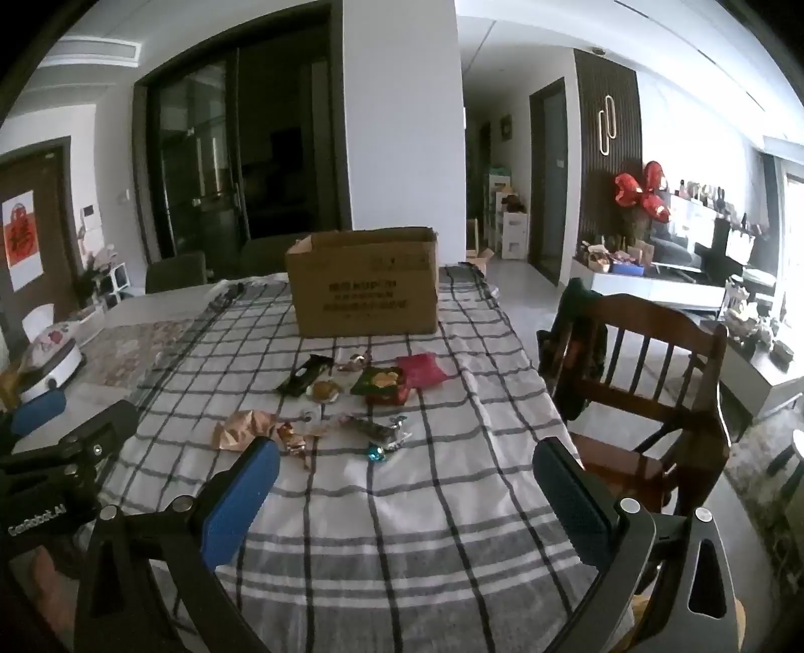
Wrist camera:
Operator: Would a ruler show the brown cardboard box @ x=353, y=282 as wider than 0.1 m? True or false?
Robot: True
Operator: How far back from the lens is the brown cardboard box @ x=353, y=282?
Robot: 45.1 cm
